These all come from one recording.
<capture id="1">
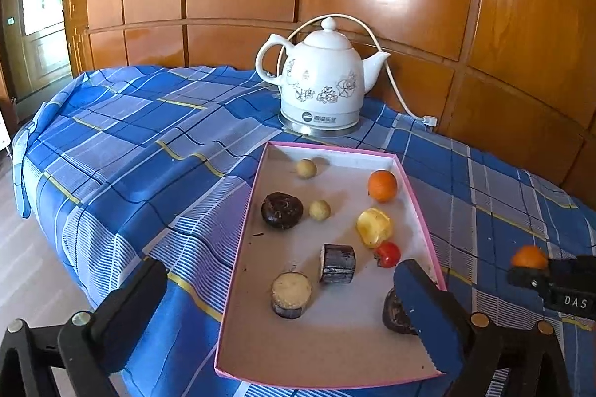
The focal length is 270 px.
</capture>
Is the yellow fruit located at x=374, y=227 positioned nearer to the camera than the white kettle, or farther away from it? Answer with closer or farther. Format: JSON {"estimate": "closer"}
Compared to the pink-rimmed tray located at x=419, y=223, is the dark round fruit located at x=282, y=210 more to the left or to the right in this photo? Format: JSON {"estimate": "left"}
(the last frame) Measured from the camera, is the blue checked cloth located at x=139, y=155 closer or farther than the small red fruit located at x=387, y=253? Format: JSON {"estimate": "farther"}
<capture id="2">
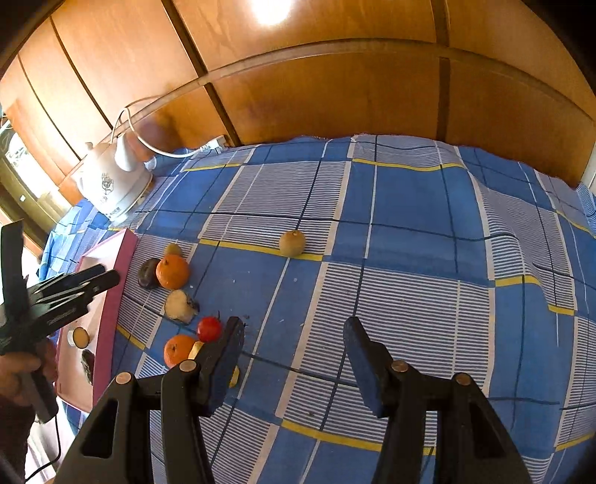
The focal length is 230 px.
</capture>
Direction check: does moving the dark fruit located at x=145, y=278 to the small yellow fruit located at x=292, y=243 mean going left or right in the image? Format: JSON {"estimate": "right"}
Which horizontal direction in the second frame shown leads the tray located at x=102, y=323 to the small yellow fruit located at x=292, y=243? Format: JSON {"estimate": "right"}
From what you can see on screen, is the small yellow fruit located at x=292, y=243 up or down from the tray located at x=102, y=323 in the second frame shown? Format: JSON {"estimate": "up"}
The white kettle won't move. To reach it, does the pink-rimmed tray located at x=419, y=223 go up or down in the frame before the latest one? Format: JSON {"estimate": "up"}
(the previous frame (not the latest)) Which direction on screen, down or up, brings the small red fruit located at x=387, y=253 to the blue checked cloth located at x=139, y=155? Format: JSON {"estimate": "up"}
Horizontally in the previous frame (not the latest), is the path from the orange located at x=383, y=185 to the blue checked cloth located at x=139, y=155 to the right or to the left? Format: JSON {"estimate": "left"}
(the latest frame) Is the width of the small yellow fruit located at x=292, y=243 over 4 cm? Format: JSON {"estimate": false}
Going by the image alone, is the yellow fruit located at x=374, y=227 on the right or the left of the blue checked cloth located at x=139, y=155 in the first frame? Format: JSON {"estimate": "right"}
